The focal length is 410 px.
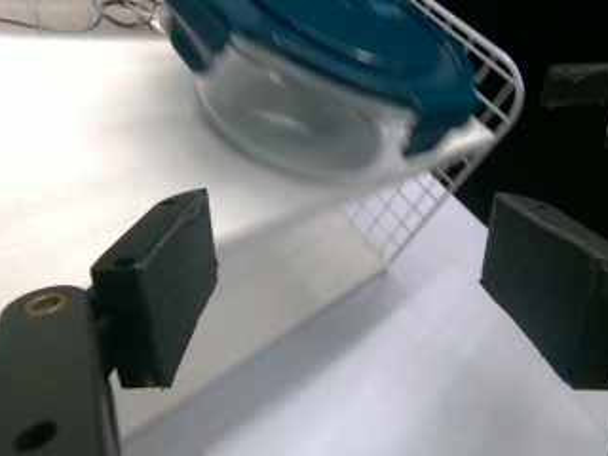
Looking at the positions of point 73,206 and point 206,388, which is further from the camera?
point 206,388

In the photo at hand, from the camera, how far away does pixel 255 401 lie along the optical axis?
333mm

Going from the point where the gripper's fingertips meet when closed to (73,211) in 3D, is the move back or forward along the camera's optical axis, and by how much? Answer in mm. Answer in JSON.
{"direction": "forward", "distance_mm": 55}

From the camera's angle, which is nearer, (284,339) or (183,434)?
(183,434)

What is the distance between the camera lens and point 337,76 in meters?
0.186

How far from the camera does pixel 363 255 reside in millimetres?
465

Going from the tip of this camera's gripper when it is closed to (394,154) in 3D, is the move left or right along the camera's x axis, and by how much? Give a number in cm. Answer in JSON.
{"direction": "right", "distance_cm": 4.1}

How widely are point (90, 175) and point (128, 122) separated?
0.042 metres

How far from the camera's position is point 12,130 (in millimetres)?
182

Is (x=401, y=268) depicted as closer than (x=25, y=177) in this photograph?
No

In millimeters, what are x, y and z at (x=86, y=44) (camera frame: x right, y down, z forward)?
(-122, -103, 236)

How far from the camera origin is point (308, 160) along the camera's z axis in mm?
218

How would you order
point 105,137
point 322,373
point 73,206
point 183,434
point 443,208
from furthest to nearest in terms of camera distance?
point 443,208 → point 322,373 → point 183,434 → point 105,137 → point 73,206

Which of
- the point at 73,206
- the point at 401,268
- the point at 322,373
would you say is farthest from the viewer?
the point at 401,268

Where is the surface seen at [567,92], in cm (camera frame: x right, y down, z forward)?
(17.2, -8.9, 26.0)

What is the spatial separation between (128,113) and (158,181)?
0.050 meters

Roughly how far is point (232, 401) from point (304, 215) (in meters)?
0.190

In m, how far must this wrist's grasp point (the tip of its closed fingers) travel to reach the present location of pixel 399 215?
0.463

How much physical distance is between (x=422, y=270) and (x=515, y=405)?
0.580 feet

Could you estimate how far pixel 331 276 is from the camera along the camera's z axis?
0.427 metres

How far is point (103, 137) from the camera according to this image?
7.76 inches

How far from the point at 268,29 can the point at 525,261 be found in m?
0.146

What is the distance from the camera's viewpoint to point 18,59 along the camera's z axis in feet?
0.690

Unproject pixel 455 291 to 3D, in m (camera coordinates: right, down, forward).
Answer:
(0.189, 0.080, 0.507)

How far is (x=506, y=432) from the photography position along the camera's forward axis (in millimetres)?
399

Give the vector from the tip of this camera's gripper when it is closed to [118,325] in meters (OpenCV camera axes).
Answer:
(-0.049, 0.016, -0.035)

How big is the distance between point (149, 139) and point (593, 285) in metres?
0.194
